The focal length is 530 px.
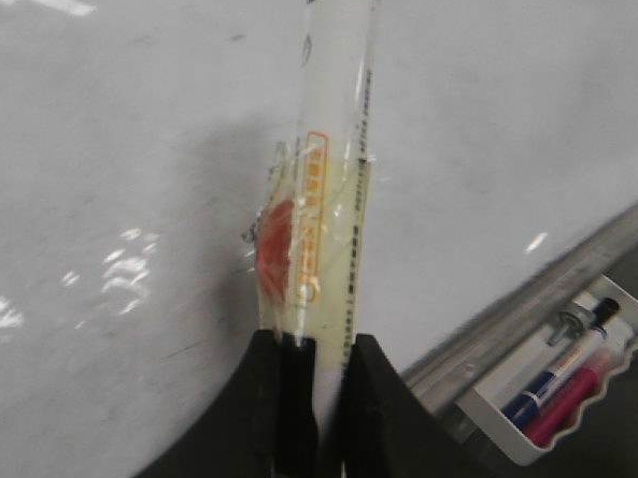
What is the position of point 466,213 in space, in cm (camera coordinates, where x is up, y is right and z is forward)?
(1.1, 6.4, 23.2)

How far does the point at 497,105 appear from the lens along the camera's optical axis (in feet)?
0.824

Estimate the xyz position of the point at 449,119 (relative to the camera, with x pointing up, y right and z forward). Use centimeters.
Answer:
(5.2, 5.6, 22.8)

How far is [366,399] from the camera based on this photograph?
88 millimetres

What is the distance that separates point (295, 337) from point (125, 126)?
0.260 ft

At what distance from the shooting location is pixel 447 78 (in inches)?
9.02

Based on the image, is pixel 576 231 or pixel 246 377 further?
pixel 576 231

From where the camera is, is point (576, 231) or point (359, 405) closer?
point (359, 405)

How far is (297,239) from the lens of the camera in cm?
10.3

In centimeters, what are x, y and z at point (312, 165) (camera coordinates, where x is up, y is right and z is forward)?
(1.4, -0.1, 10.2)

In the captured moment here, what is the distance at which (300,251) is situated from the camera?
103 mm

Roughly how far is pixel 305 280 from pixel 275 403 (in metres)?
0.024

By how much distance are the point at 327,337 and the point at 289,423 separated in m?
0.017

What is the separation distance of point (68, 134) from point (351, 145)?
0.077 meters

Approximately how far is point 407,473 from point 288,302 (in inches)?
1.72

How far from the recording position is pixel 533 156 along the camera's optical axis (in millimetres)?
266

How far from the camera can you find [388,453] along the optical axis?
0.073 meters

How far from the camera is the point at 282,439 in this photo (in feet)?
0.332

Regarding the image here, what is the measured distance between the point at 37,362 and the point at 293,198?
76 mm

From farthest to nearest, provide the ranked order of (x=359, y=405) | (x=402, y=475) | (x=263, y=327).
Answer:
(x=263, y=327) → (x=359, y=405) → (x=402, y=475)

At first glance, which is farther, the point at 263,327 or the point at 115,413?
the point at 115,413

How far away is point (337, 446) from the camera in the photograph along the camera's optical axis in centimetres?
10.3

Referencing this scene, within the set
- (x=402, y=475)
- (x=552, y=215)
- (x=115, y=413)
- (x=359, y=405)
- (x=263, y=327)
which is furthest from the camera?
(x=552, y=215)
